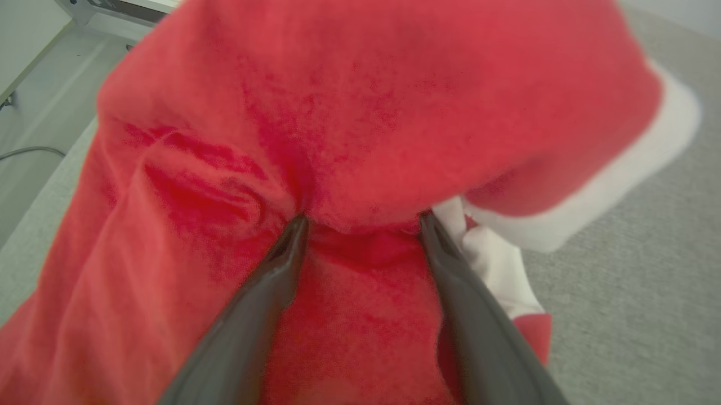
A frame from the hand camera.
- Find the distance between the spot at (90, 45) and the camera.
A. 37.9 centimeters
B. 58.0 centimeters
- B. 58.0 centimeters
